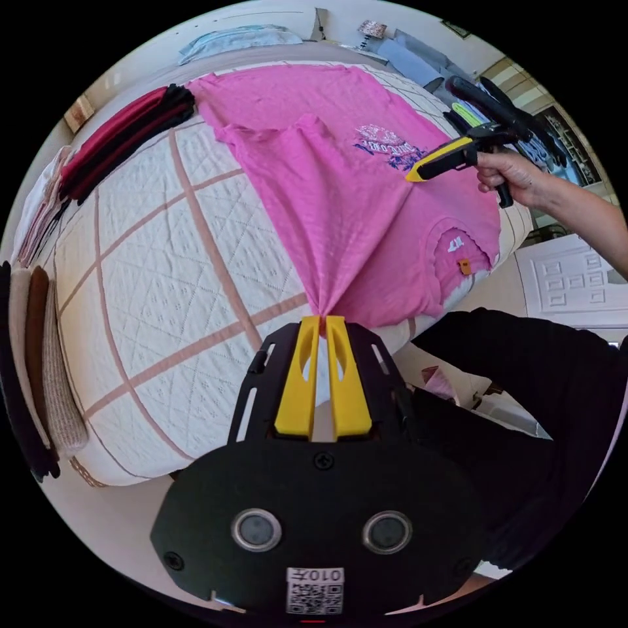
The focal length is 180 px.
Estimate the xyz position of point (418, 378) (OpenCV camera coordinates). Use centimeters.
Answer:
(55.9, 32.2, 90.0)

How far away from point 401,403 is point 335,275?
0.15m

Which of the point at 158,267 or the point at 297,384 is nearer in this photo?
the point at 297,384

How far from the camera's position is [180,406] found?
6.60 inches

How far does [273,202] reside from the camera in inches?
7.21

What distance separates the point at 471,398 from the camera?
1.01 meters

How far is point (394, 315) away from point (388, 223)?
12.0cm

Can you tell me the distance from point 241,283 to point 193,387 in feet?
0.42

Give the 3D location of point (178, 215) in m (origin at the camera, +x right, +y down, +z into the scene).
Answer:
(-0.173, -0.130, 0.168)

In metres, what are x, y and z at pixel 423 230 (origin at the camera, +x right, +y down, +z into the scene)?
(0.160, -0.135, 0.231)

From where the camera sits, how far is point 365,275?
0.21 m

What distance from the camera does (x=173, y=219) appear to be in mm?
167

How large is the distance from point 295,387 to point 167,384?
0.19 meters

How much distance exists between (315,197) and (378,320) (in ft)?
0.54

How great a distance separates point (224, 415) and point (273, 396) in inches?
6.36

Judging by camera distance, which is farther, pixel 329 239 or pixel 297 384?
pixel 329 239

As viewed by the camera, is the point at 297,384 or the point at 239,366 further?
the point at 239,366

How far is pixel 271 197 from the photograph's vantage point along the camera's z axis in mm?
183

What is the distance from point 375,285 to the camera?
21.2cm

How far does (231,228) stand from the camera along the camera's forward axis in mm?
179

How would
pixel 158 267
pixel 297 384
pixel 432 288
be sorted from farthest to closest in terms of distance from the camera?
pixel 432 288, pixel 158 267, pixel 297 384

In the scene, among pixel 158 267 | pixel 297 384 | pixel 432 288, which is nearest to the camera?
pixel 297 384

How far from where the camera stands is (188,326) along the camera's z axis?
169 millimetres
